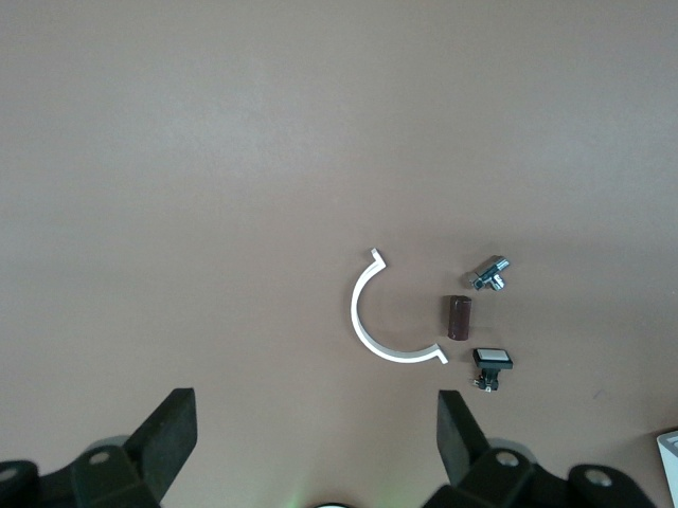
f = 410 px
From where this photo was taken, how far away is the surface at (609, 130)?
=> 21.8 in.
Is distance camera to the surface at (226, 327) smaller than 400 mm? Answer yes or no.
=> No.
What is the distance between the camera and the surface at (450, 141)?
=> 22.4 in.
